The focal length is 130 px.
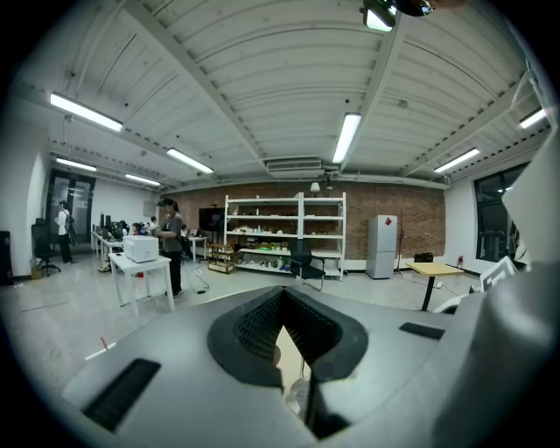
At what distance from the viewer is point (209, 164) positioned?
3146 millimetres

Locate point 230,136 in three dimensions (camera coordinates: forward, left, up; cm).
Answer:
(211.8, 92.7, 159.7)

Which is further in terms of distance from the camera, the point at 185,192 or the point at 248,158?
the point at 185,192

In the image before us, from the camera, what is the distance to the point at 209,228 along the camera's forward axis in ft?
12.02

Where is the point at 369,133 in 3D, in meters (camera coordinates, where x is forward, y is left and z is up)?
(1.773, -1.543, 1.551)

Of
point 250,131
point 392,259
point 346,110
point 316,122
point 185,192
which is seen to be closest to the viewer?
point 346,110

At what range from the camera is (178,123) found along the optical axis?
153.7cm

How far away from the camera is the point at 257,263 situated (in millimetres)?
3205

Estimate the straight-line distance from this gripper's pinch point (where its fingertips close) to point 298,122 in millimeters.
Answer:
2355

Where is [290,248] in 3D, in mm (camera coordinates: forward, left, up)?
(2363, -173, -459)

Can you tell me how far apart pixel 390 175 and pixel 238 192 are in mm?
4542

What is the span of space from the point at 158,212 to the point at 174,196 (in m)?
1.10

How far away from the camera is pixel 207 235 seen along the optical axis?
3.82 metres

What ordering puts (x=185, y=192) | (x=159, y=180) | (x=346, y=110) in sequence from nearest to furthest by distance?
(x=346, y=110) → (x=159, y=180) → (x=185, y=192)

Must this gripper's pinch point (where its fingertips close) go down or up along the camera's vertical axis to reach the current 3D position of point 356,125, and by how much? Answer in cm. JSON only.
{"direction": "up", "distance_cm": 125.3}

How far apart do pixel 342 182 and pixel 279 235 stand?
2190 millimetres

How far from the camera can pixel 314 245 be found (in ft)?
10.78

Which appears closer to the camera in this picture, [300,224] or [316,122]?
[316,122]

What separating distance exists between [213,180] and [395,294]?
530.6 centimetres

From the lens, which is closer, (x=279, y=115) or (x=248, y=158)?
(x=279, y=115)

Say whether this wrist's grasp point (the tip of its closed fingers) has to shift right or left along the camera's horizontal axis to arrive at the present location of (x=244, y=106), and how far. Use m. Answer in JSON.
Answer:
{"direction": "left", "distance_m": 0.504}

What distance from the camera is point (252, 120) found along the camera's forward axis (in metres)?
1.73

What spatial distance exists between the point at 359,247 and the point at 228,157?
3.96 m

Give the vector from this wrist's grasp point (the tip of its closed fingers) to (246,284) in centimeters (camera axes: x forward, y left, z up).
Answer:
(227.8, 67.2, -115.4)

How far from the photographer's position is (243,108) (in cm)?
146.8

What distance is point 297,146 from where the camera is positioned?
245.5 cm

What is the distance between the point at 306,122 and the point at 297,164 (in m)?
1.08
